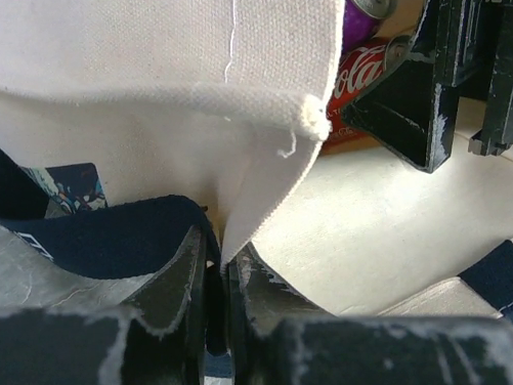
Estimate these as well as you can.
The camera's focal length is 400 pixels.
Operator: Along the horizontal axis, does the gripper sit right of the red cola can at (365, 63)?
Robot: no
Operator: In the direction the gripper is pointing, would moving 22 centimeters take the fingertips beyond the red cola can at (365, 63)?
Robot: yes
